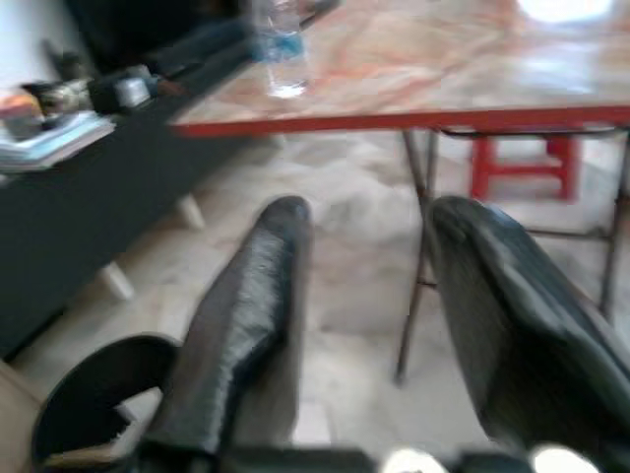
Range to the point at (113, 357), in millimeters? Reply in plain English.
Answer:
In camera coordinates, the point at (113, 357) has a depth of 871 millimeters.
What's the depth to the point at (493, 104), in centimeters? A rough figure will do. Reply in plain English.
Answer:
Seen from the camera, the point at (493, 104) lies at a depth of 38 centimeters.
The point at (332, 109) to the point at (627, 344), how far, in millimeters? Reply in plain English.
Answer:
The distance from the point at (332, 109) to the point at (627, 344) is 905 millimeters.
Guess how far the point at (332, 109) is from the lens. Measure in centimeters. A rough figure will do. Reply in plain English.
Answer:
The point at (332, 109) has a depth from the camera of 45 centimeters.
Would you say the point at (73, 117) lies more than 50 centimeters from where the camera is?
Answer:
Yes
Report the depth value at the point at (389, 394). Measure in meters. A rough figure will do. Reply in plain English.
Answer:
The point at (389, 394) sits 0.93 meters from the camera.
